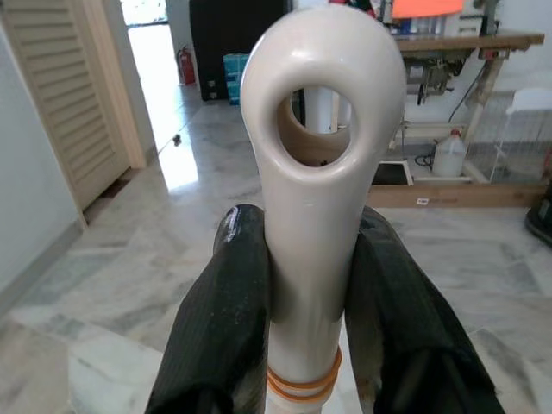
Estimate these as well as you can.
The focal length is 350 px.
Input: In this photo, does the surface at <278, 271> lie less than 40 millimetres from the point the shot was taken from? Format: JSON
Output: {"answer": false}
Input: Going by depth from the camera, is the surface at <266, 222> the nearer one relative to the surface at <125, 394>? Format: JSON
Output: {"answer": true}
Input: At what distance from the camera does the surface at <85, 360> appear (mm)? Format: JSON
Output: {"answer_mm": 967}
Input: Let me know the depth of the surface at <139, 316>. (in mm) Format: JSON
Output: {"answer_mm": 1089}
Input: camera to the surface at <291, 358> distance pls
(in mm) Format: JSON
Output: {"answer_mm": 94}
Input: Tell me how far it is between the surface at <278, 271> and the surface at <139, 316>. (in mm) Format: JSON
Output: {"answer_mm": 1147}
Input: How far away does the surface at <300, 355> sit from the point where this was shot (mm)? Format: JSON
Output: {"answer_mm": 93}
